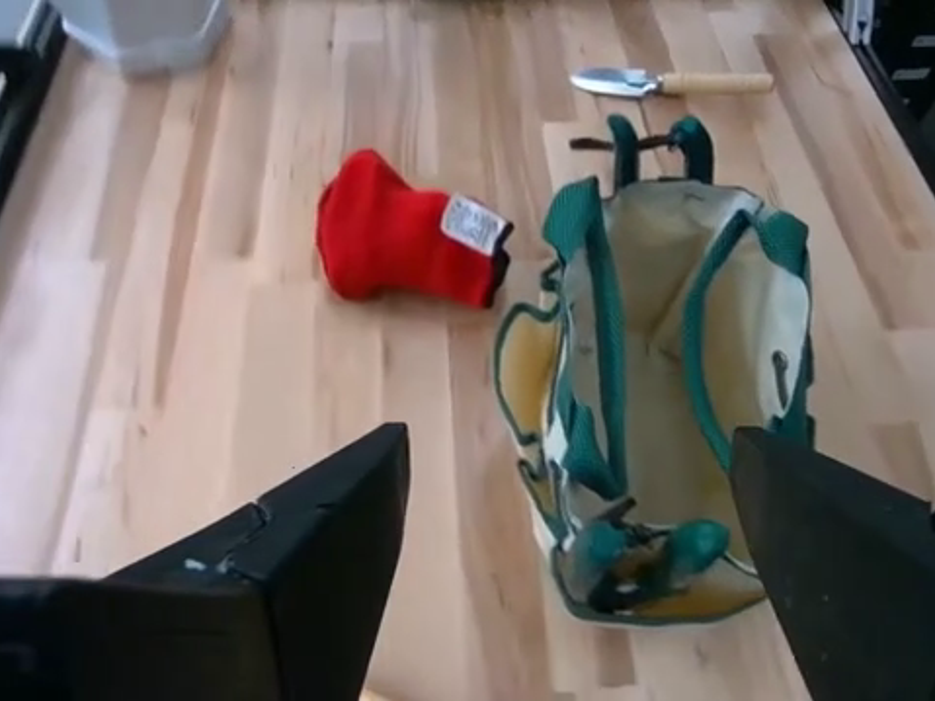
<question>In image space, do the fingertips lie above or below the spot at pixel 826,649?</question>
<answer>In the image, the fingertips are above the spot at pixel 826,649.</answer>
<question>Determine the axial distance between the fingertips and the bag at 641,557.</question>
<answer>Estimated 9.0 cm.</answer>
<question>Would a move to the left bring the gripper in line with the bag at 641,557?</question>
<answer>no</answer>
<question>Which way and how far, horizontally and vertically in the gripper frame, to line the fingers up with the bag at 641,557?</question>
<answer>It's 3.4 cm right and 8.8 cm down in the gripper's frame.</answer>
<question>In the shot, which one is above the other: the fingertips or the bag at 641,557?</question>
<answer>The fingertips appear above the bag at 641,557 in the shot.</answer>
